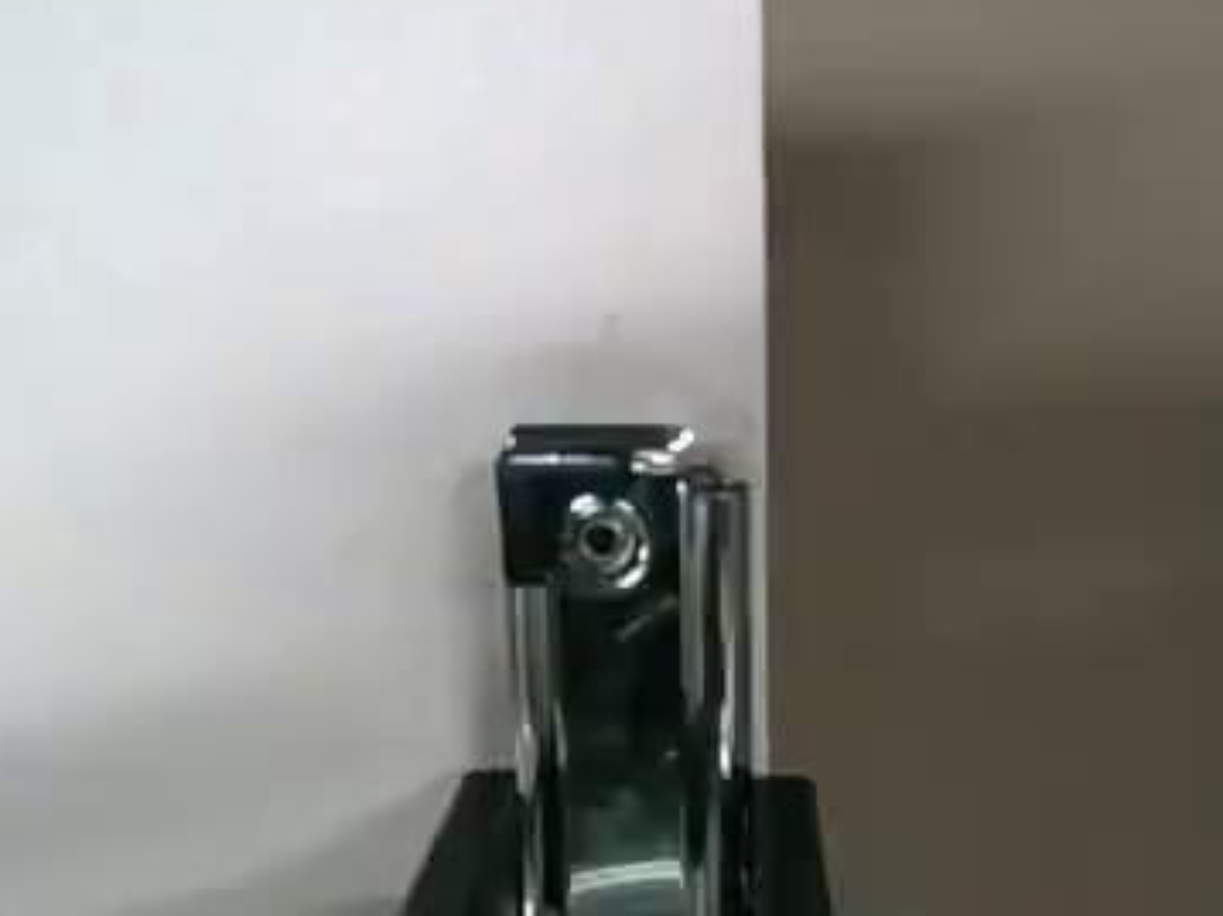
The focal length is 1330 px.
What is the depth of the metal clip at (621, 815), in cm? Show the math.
Actual size ~ 2.3 cm
Edge pixels: (527, 820), (739, 809)
Apparent size = sqrt((739 - 527)**2 + (820 - 809)**2) = 212 px
Distance = focal length * actual size / apparent size = 1330 * 2.3 / 212 = 14.4 cm
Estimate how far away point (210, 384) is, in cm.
15.3
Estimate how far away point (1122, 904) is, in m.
0.318
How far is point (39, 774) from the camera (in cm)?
16.2
